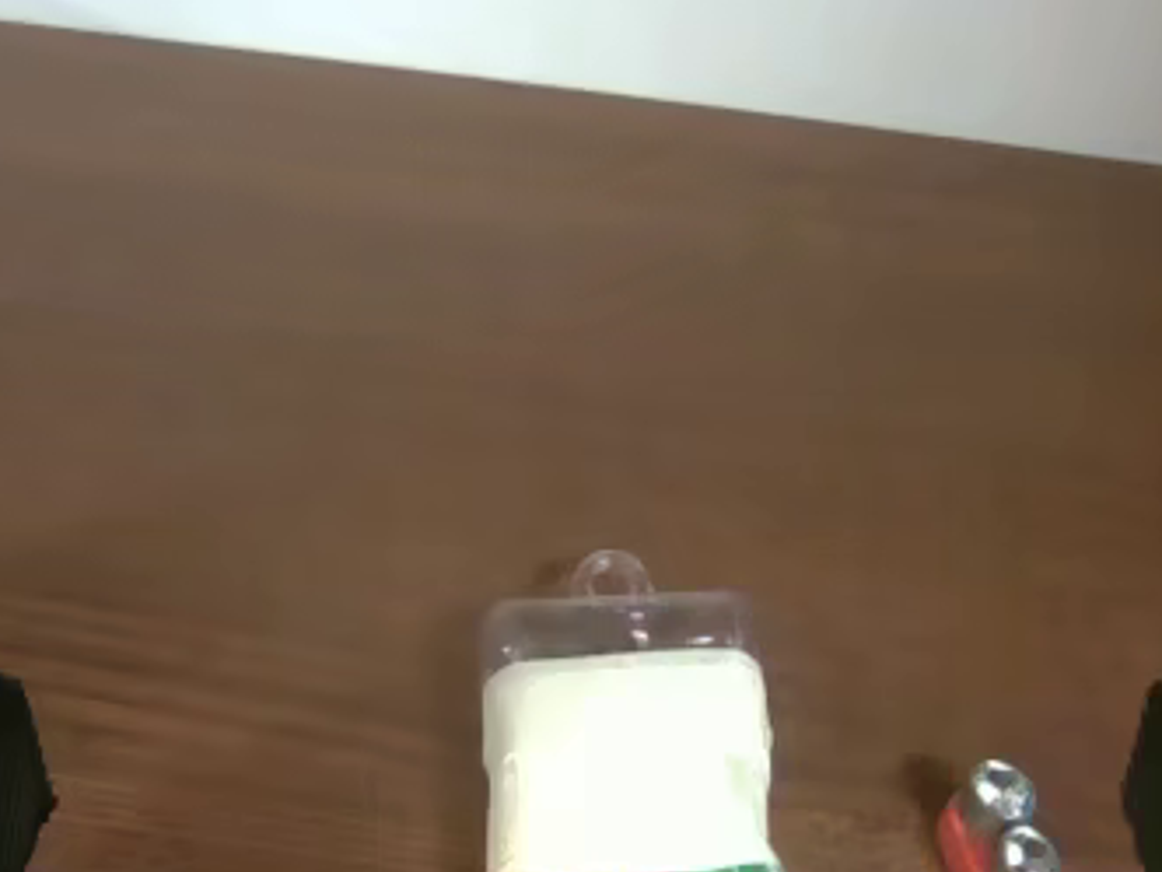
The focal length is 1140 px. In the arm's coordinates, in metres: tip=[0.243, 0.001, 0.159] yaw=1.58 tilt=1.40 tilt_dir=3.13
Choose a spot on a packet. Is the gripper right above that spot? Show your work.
Packet: pixel (628, 782)
Spot straight below the gripper: below the image
Offset right in the image: about 0.026 m
Offset up in the image: about 0.087 m
Image right, in the arm's axes = (cos(yaw), sin(yaw)) = (cos(1.58), sin(1.58)) = (-0.009, 1.000)
Image up, in the arm's axes = (-sin(yaw), cos(yaw)) = (-1.000, -0.009)
Move = offset right * image right + offset up * image up = 0.026 * (-0.009, 1.000) + 0.087 * (-1.000, -0.009) = (-0.087, 0.025) m
New position = tip + move = (0.243, 0.001) + (-0.087, 0.025) = (0.156, 0.026) m
Distance to move = sqrt((-0.087)^2 + 0.025^2) = 0.091 m
Lined up (within 0.02 m)? 0.091 >= 0.02, so no
